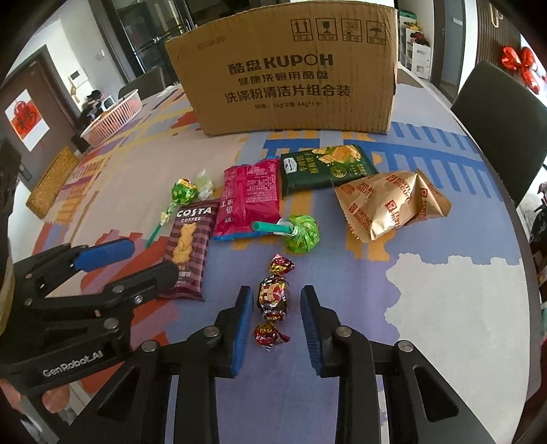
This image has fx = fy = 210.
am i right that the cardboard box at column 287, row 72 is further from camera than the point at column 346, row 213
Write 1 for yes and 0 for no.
1
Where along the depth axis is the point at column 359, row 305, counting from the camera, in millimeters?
It's about 118 mm away.
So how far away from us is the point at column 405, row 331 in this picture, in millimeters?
Depth: 102 mm.
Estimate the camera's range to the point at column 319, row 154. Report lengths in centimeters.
Close to 17.7 cm.
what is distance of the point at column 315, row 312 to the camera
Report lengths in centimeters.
Close to 9.1 cm.
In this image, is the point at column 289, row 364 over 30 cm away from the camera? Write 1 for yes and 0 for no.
0
